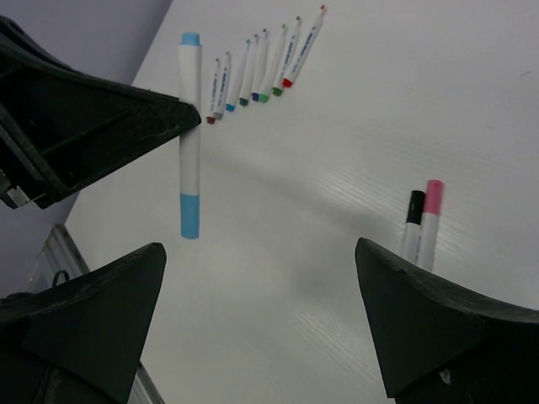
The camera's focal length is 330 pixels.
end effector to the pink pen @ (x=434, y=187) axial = 114 millimeters
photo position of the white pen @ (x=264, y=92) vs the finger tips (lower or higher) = higher
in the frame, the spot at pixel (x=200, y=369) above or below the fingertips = below
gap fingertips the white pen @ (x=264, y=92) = 333 millimeters
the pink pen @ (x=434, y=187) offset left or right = 148 millimeters to the right
